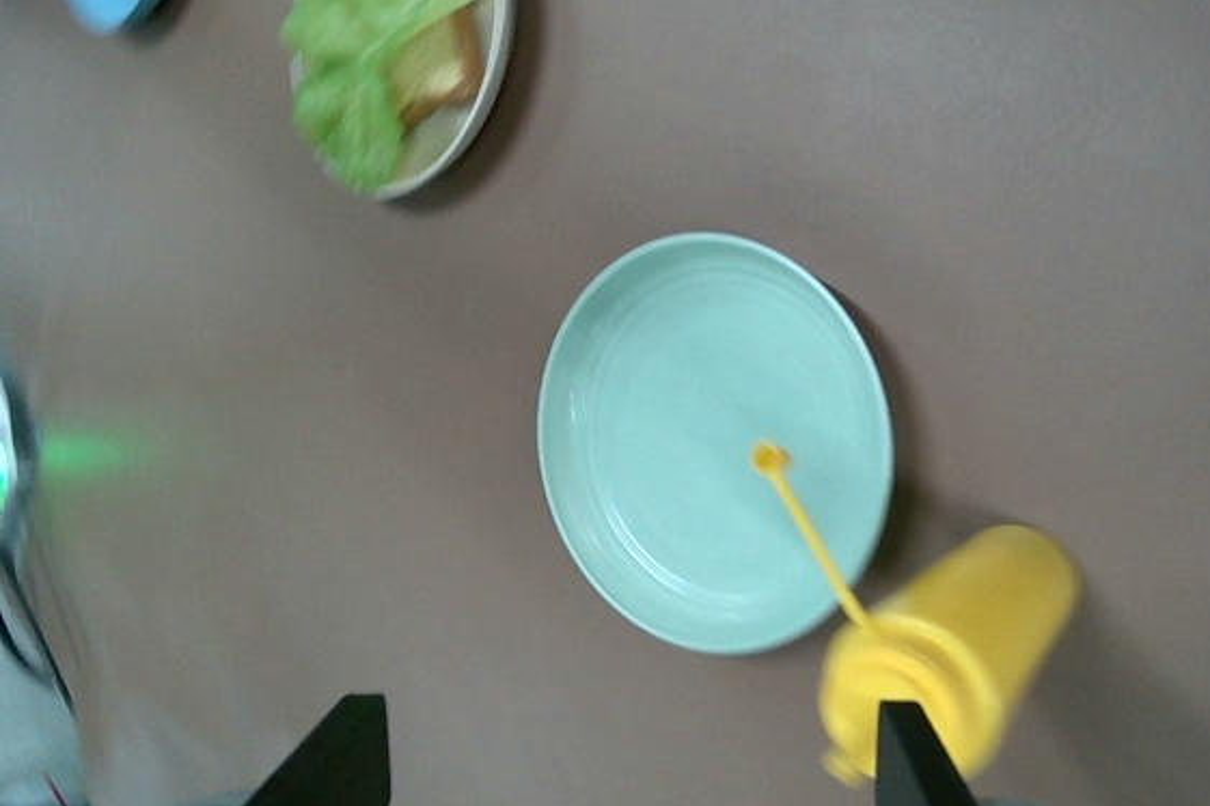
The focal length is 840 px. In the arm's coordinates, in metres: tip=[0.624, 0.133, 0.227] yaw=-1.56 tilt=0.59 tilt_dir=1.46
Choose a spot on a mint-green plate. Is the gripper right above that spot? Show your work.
Mint-green plate: pixel (706, 348)
Going straight down, the gripper lands at: (959, 533)
Gap right in the image: about -0.121 m
Gap up in the image: about 0.080 m
Image right, in the arm's axes = (cos(yaw), sin(yaw)) = (cos(-1.56), sin(-1.56)) = (0.011, -1.000)
Image up, in the arm's axes = (-sin(yaw), cos(yaw)) = (1.000, 0.011)
Move = gap right * image right + gap up * image up = -0.121 * (0.011, -1.000) + 0.080 * (1.000, 0.011) = (0.079, 0.122) m
Target = tip + move = (0.624, 0.133) + (0.079, 0.122) = (0.703, 0.255) m
Length of the move = sqrt(0.079^2 + 0.122^2) = 0.145 m
Lined up (within 0.02 m)? 0.145 >= 0.02, so no
